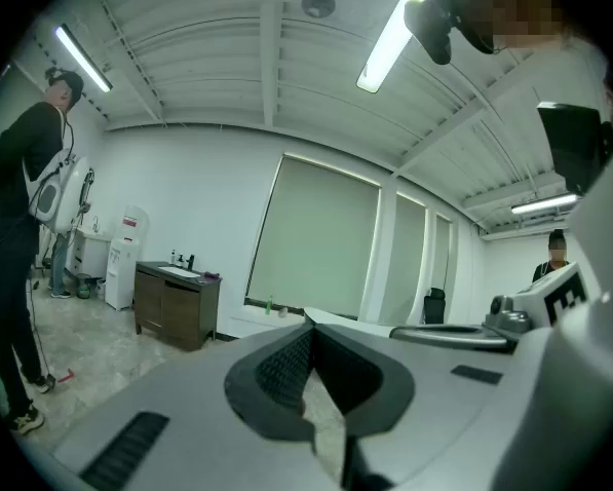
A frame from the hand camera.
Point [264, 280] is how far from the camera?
In this image, the depth of point [264, 280] is roughly 1.95 m.

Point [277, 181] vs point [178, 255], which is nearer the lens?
Comparing how far point [277, 181] and point [178, 255] are from the camera, the nearer is point [178, 255].

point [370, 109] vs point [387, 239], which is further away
Depth comparison of point [370, 109] and point [387, 239]: the farther is point [387, 239].

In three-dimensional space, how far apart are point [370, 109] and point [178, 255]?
The direct distance between point [370, 109] and point [178, 255] works out to 2.89 m.

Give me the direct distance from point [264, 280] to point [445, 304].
Point [264, 280] and point [445, 304] sit about 2.92 m from each other.

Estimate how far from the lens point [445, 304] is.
The depth at point [445, 304] is 1.98 m.

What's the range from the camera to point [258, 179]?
The estimated depth of point [258, 179] from the camera is 1.87 m.

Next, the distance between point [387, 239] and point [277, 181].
The actual distance between point [387, 239] and point [277, 181] is close to 1.80 m.

